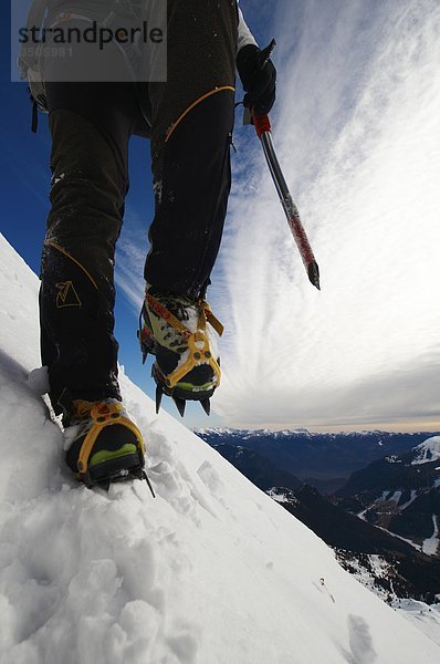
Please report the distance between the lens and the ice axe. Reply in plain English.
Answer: I'd estimate 1076 mm.
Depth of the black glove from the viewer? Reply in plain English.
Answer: It's roughly 951 mm from the lens.
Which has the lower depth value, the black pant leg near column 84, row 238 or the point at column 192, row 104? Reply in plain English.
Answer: That would be the point at column 192, row 104.
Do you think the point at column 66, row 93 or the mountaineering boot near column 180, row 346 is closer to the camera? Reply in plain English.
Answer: The mountaineering boot near column 180, row 346 is closer to the camera.
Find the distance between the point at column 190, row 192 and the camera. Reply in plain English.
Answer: Somewhere near 719 mm.
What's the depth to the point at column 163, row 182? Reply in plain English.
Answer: It's 727 mm away.
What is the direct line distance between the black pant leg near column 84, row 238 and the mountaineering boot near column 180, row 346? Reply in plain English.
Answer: Best guess: 294 mm.
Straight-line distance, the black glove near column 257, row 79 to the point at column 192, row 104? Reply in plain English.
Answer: Close to 344 mm.
